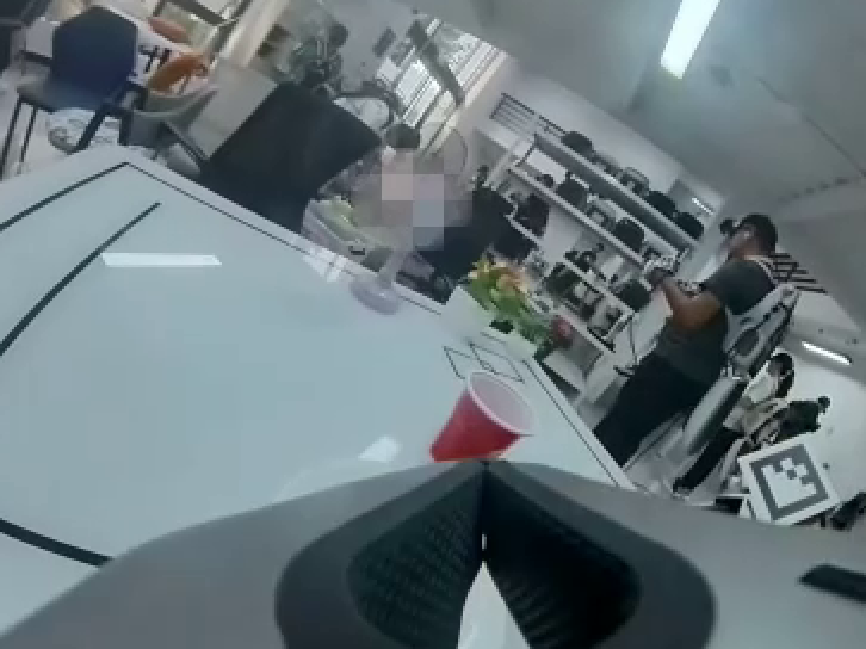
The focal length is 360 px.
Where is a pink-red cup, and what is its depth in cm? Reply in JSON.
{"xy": [480, 418], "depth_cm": 26.8}
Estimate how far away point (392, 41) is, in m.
4.145
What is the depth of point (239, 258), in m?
0.359
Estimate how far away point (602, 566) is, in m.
0.059
